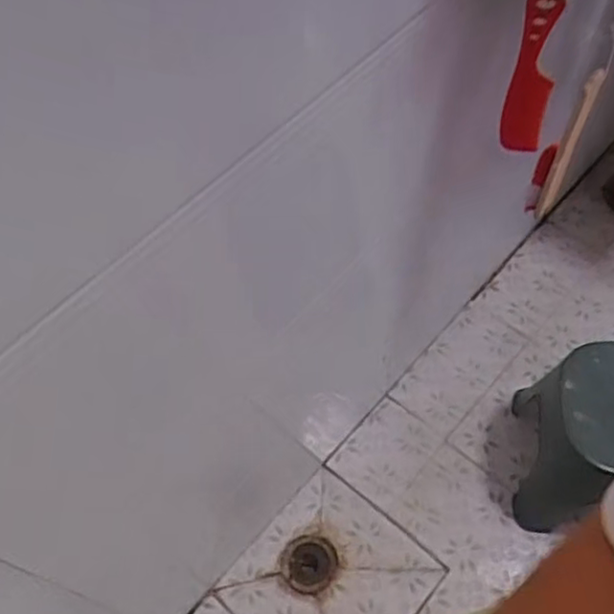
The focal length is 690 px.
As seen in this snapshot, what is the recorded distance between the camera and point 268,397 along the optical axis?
1.44 metres

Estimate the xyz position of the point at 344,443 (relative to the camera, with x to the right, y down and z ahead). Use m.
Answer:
(0.078, 0.283, 1.427)

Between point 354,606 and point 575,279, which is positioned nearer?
point 354,606

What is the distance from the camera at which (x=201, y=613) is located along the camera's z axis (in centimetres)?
126.9

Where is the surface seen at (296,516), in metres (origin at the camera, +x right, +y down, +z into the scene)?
(-0.020, 0.412, 1.351)

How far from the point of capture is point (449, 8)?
0.69m

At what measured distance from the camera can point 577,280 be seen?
63.42 inches

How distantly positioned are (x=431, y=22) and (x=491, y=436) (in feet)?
3.13

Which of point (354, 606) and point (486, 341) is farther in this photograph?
point (486, 341)

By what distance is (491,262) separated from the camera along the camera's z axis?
1.60 metres

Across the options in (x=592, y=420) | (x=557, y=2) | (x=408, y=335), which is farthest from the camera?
(x=408, y=335)

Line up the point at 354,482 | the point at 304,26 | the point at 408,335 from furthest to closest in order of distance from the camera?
the point at 408,335 → the point at 354,482 → the point at 304,26

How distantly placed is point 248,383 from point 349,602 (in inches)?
17.84

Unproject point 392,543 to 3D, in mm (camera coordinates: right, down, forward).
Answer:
(164, 453, 1314)

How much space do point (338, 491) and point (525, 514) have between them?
377mm

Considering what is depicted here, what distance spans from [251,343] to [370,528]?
1.403ft

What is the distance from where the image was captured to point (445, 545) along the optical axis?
1306mm

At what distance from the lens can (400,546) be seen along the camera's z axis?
4.293 ft

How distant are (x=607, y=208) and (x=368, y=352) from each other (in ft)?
2.50

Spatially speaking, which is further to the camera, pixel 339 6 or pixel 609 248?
pixel 609 248

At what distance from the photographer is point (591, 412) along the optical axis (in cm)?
113.8

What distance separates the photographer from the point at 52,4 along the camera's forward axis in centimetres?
37.4

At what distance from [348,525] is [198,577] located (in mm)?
302
